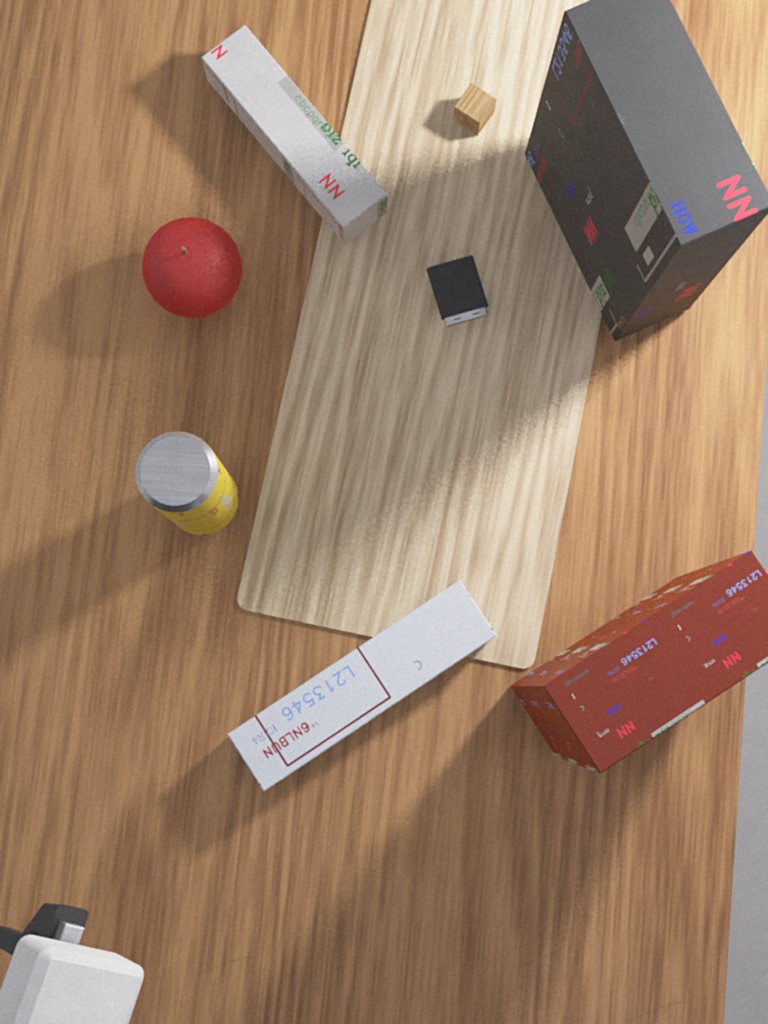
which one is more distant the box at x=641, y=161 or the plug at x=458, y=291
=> plug
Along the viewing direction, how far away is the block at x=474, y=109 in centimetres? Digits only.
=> 98
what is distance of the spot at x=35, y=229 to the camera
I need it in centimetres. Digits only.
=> 99
